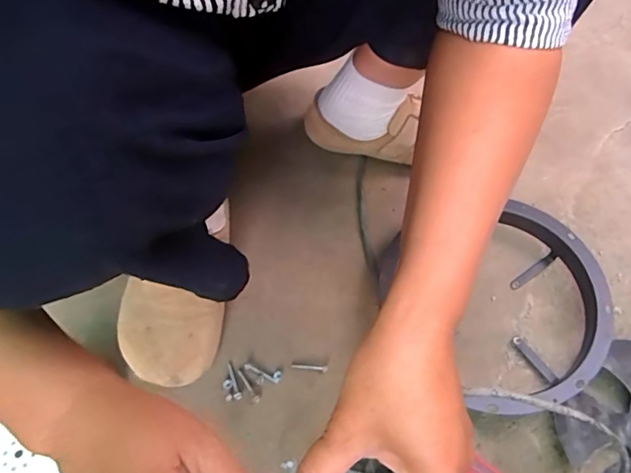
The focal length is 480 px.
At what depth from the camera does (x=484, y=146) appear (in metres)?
0.26

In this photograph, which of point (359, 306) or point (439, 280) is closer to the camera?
point (439, 280)

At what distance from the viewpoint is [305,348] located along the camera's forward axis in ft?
1.66

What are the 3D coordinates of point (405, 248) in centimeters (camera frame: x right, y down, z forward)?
(5.0, 0.7, 25.4)

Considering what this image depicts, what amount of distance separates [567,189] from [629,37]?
1.051 ft

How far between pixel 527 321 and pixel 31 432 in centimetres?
44.6

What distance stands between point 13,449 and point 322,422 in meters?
0.28

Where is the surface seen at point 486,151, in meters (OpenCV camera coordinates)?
(0.095, -0.046, 0.254)

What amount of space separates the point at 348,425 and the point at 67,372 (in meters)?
0.16

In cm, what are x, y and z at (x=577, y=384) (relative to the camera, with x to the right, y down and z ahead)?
(25.3, 14.3, 42.0)

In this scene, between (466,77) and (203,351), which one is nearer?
(466,77)

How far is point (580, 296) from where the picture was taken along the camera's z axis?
0.51m

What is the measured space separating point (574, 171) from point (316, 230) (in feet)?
1.13

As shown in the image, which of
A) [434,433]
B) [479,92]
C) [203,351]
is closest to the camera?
[434,433]

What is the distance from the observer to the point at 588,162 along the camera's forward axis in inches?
23.24

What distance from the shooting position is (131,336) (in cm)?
48.7

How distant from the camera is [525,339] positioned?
1.595ft

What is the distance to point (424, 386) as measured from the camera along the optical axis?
0.23 metres

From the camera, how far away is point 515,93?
25.9cm

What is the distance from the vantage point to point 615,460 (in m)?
0.42

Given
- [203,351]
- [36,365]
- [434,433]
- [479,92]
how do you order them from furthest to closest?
[203,351] → [36,365] → [479,92] → [434,433]

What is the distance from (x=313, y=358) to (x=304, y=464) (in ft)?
0.81

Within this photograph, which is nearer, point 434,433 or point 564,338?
point 434,433
